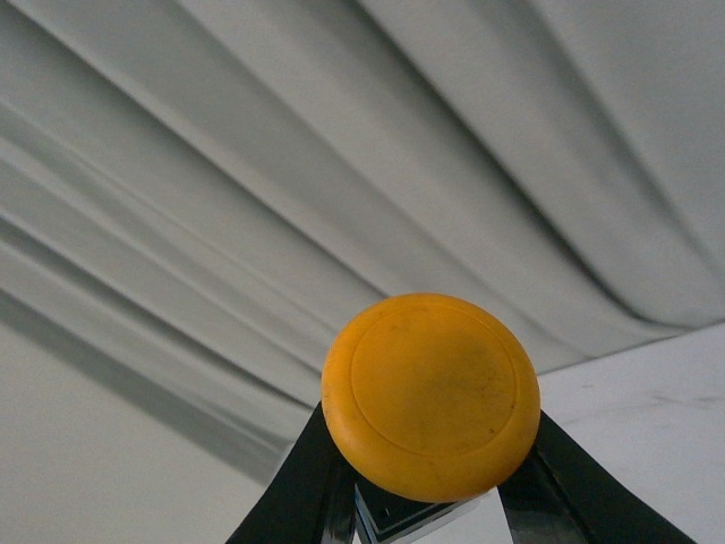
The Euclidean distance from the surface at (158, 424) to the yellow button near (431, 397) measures 89.2 centimetres.
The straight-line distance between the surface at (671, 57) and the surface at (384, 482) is 26.0 centimetres.
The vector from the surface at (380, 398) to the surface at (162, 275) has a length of 53.5 centimetres.
